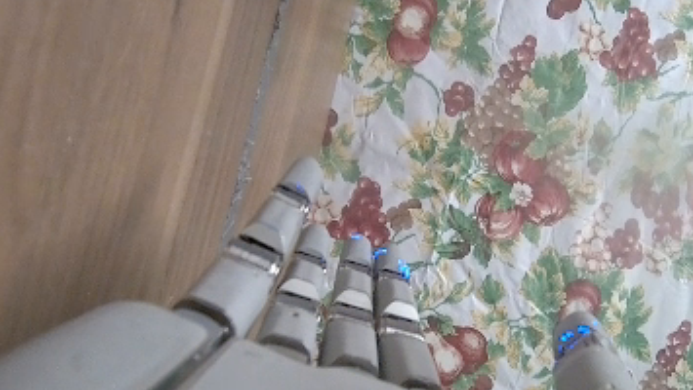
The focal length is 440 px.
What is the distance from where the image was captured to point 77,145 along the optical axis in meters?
0.160

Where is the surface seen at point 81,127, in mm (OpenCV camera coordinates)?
(-83, -18, 160)

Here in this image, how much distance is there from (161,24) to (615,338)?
23.29 inches

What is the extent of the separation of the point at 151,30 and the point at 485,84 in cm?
47.2

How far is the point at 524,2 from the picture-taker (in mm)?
586

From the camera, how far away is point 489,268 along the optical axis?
0.547 m

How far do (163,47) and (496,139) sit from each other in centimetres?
45.8

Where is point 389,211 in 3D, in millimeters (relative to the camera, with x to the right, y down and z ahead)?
(59, 22, 567)

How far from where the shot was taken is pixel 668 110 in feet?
1.805

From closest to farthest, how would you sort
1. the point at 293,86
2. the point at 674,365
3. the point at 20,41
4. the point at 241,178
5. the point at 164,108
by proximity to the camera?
1. the point at 20,41
2. the point at 164,108
3. the point at 241,178
4. the point at 293,86
5. the point at 674,365

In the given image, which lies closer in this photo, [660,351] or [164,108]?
[164,108]

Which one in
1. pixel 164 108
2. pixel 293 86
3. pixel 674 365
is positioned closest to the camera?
pixel 164 108

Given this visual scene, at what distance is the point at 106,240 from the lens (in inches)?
7.20

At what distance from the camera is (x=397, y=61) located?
591 mm

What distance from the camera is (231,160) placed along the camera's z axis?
295mm

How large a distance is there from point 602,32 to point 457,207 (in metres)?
0.293

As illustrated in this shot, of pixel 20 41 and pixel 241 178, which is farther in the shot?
pixel 241 178

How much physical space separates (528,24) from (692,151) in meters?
0.275

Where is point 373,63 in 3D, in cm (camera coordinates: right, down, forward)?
(4.1, -15.3, 59.3)

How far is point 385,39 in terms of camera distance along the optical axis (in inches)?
23.47

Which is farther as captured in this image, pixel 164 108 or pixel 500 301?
pixel 500 301

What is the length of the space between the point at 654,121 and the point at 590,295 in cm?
23.5

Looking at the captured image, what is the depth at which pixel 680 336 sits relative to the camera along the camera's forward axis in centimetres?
51.5
